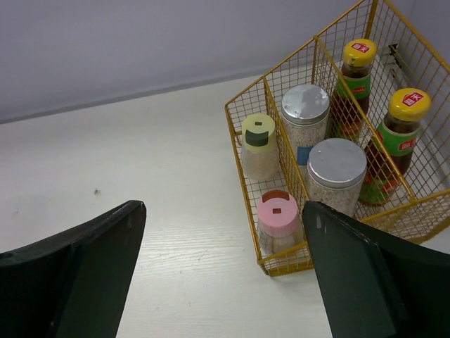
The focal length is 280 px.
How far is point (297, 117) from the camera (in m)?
0.325
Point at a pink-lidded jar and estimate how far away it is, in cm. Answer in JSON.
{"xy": [280, 232], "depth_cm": 30.8}
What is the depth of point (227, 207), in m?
0.488
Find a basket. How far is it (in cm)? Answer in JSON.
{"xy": [410, 49], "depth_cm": 56.9}
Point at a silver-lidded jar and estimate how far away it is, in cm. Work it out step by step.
Position in the image: (336, 162)
Edge pixels: (307, 166), (362, 181)
Size in pixels = √((362 - 307)² + (181 - 166)²) = 57 px
Actual size ≈ 5.5 cm
Depth = focal length · actual size / size in pixels = 280 · 5.5 / 57 = 27.0 cm
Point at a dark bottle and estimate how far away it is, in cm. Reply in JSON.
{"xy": [410, 103], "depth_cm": 25.0}
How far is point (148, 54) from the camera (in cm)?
63.3
